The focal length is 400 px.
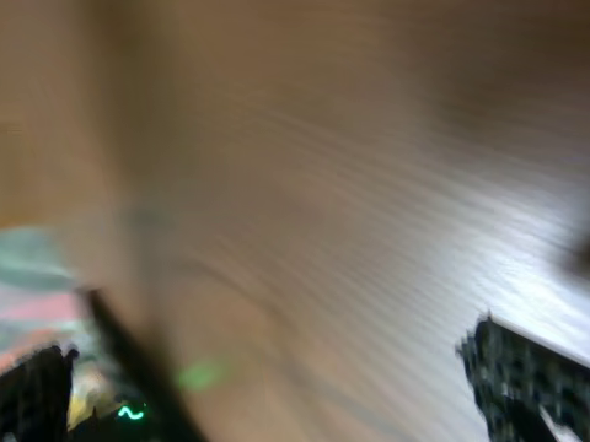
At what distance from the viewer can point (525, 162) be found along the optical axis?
0.348 feet

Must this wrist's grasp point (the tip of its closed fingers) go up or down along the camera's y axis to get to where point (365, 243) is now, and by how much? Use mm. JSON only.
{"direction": "up", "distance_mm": 26}

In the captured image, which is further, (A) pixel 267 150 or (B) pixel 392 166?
(A) pixel 267 150

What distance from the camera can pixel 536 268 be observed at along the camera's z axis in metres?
0.111

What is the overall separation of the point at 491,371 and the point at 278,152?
112 millimetres

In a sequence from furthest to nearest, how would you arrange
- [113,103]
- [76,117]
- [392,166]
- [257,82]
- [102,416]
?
[102,416] > [76,117] > [113,103] > [257,82] > [392,166]

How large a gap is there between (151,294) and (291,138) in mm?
226

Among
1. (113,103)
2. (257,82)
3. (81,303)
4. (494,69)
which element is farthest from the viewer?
(81,303)

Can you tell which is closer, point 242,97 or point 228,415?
point 242,97

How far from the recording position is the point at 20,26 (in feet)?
1.330

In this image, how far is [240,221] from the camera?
0.667 feet

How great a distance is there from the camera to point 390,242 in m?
0.142

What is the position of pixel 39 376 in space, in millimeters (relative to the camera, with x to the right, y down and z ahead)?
(-53, 32, 77)

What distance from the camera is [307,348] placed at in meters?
0.192

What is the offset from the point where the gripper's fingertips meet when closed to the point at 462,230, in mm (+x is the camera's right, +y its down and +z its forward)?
(59, -32, 28)

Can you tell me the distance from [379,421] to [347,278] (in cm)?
6.4

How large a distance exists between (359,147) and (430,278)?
4.9cm

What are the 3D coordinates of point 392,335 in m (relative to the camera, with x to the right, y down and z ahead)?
(0.036, 0.043, 0.153)

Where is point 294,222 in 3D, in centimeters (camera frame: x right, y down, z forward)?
(-0.1, 0.1, 17.5)

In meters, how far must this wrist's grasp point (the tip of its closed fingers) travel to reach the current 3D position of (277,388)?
0.143

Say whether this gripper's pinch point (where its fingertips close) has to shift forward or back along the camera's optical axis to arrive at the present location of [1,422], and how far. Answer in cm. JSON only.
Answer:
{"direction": "back", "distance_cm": 2.9}

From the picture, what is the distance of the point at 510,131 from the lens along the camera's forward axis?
106mm

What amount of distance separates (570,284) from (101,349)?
1.450ft

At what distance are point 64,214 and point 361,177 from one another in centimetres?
46.8

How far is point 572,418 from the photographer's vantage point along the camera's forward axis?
0.225 feet

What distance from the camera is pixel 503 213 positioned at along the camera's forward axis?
0.113m

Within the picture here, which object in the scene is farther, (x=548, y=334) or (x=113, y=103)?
(x=113, y=103)
